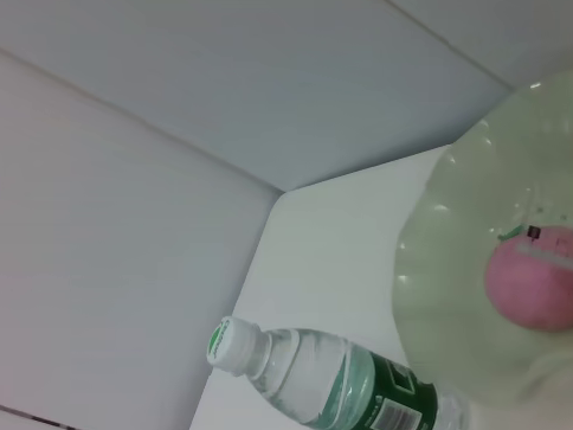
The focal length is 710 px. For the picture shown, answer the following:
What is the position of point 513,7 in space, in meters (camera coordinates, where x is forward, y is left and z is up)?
(0.468, -0.146, 0.133)

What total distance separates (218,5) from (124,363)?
0.45 m

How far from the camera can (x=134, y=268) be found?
843mm

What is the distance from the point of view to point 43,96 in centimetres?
79.9

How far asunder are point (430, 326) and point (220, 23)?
30.5 centimetres

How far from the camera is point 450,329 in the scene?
0.47 metres

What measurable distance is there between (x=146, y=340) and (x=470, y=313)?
1.550ft

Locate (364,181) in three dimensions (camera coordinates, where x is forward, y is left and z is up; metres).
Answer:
(0.741, -0.080, 0.034)

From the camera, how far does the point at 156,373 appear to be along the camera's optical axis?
854 mm

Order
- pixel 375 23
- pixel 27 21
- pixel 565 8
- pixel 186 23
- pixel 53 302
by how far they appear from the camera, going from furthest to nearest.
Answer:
1. pixel 53 302
2. pixel 27 21
3. pixel 186 23
4. pixel 375 23
5. pixel 565 8

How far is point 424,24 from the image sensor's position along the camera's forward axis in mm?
520

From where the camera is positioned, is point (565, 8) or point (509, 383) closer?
point (509, 383)

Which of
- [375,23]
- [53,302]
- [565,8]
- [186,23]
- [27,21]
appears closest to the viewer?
[565,8]

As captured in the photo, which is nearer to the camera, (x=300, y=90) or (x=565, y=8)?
(x=565, y=8)

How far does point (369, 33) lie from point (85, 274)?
0.44m

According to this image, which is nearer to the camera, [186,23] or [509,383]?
[509,383]

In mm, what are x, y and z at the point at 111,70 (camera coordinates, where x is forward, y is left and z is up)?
(746, 177, 147)

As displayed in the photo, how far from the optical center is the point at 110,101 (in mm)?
815

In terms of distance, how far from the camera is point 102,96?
811 mm

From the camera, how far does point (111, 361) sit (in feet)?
2.72

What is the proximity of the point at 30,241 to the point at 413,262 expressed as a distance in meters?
0.46

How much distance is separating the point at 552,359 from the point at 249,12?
0.36 meters

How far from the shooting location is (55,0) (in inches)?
25.76
